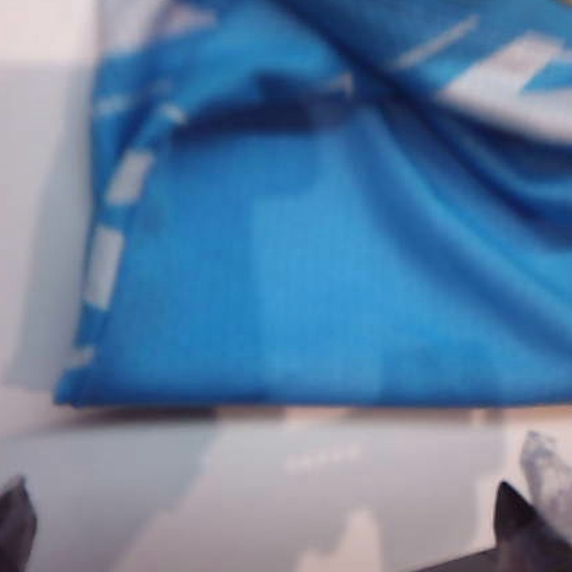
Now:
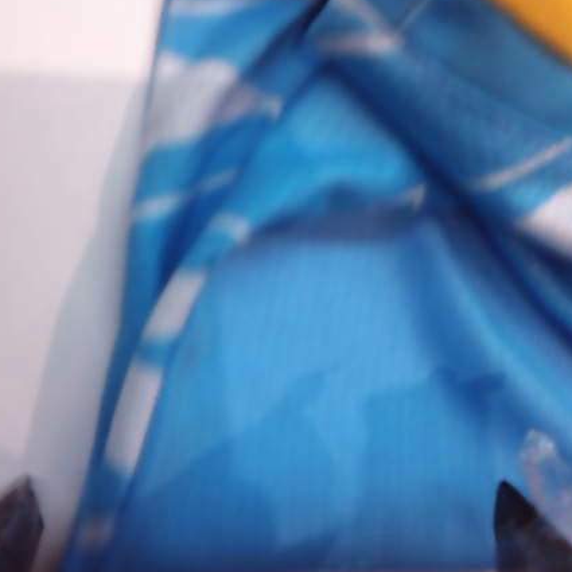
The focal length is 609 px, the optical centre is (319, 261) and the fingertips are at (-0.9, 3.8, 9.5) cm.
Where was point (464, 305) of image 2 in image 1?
[408, 181]
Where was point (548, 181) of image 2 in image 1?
[460, 56]
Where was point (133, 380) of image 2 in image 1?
[100, 239]
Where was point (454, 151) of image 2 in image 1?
[366, 38]
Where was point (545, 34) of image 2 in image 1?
out of view
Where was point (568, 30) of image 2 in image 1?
out of view
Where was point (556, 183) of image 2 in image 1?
[468, 58]
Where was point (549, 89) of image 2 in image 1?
out of view
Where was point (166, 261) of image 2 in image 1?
[119, 148]
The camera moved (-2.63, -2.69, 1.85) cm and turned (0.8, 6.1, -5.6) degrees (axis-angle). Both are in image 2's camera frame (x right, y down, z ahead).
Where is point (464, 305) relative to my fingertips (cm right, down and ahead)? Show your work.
Match in image 1: (408, 181)
Lens distortion: small
Corrected for the turn = (408, 181) rotated by (-0.8, -6.1, 5.6) degrees = (349, 196)
Disparity in x = 349 - 464 = -115 px
Pixels from centre = 349 - 319 = 30 px
Depth = (focal length × move right - pixels from centre × move ahead) / disparity = (609 × (-2.63) - 30 × 1.85) / (-115) = (-1601.67 - 55.5) / (-115) = -1657.17 / (-115) = 14.4 cm
Right of the camera = (x - centre x) × depth / focal length = (464 - 319) × 14.4 / 609 = 3.4 cm
Down from the camera = (y - centre y) × depth / focal length = (305 - 261) × 14.4 / 609 = 1.0 cm
Offset = (right, down, depth) - fingertips = (3.4, 1.0, 14.4) - (-0.9, 3.8, 9.5) = (4.3, -2.8, 4.9) cm
Would closing now pinch that exact spot? no
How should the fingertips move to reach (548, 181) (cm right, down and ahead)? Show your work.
Match in image 1: (460, 56)
Lens distortion: small
Corrected for the turn = (460, 56) rotated by (-0.8, -6.1, 5.6) degrees = (411, 81)
Disparity in x = 411 - 548 = -137 px
Pixels from centre = 411 - 319 = 92 px
Depth = (focal length × move right - pixels from centre × move ahead) / disparity = (609 × (-2.63) - 92 × 1.85) / (-137) = (-1601.67 - 170.2) / (-137) = -1771.87 / (-137) = 12.9 cm
Right of the camera = (x - centre x) × depth / focal length = (548 - 319) × 12.9 / 609 = 4.9 cm
Down from the camera = (y - centre y) × depth / focal length = (181 - 261) × 12.9 / 609 = -1.7 cm
Offset = (right, down, depth) - fingertips = (4.9, -1.7, 12.9) - (-0.9, 3.8, 9.5) = (5.8, -5.5, 3.4) cm
Would closing now pinch that exact spot? no
